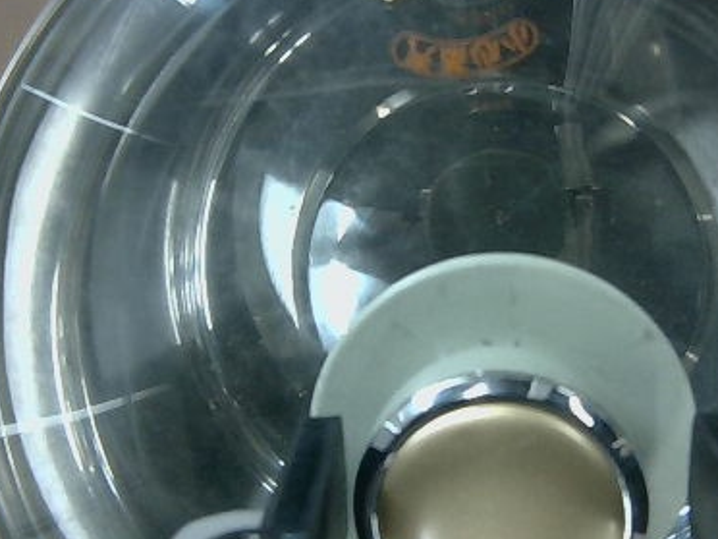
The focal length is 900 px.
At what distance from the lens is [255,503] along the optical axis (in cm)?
23.6

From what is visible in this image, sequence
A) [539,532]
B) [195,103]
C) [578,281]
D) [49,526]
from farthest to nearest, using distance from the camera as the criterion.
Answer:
[49,526] > [195,103] > [578,281] > [539,532]

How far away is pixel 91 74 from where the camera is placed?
19.2cm

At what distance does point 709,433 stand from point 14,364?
14.7cm

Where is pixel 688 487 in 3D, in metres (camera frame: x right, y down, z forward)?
(0.056, 0.038, 0.151)

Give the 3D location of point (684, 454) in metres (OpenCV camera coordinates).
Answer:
(0.057, 0.032, 0.154)

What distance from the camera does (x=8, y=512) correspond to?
210mm

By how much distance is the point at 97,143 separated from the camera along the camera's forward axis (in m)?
0.199

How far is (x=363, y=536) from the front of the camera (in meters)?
0.137

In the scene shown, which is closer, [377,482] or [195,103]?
[377,482]

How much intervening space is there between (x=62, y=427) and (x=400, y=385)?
98mm

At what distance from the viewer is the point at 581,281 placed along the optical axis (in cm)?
15.3

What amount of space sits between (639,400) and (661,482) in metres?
0.014

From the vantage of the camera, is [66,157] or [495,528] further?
[66,157]

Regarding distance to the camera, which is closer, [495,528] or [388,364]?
[495,528]

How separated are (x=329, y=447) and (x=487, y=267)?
40mm

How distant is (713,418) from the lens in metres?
0.144

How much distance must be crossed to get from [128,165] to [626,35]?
110mm

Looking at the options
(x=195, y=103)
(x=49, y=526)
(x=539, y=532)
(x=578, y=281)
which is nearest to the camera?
(x=539, y=532)

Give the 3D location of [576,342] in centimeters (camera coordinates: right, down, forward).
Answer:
(3.7, 1.2, 15.0)

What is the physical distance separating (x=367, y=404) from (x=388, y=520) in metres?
0.024

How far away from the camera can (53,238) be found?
203mm

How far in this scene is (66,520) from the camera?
21.6 cm
